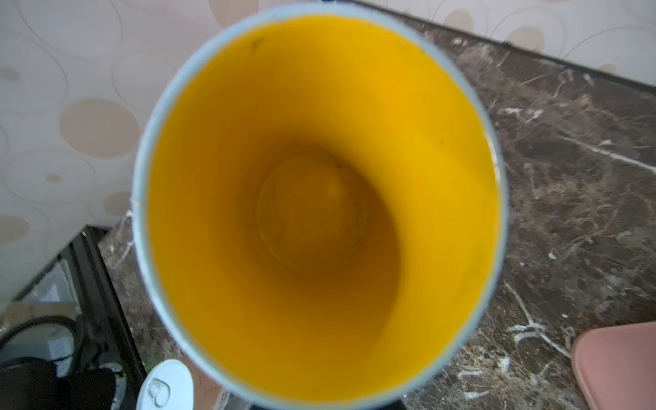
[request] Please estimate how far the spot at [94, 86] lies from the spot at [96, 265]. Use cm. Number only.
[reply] 29.9
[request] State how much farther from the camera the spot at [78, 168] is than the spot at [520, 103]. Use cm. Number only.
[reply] 9.2
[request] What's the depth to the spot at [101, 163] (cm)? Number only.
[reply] 43.5
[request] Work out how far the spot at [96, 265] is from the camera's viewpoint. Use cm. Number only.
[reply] 42.8
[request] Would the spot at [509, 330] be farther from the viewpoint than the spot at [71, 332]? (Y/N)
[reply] N.
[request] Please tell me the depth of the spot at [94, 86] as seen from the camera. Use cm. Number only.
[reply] 37.6
